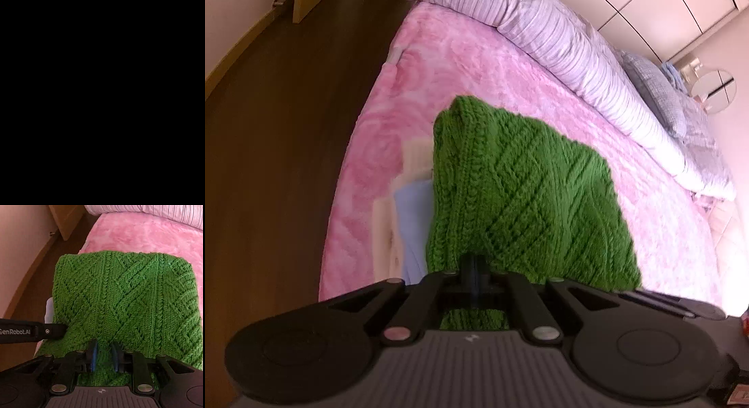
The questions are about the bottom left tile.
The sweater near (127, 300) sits 162 millimeters from the camera.
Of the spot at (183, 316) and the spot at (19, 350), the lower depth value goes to the spot at (183, 316).
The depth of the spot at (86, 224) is 1702 millimeters.
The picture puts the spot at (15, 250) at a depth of 1109 millimeters.
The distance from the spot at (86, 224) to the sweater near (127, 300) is 1891 millimeters.
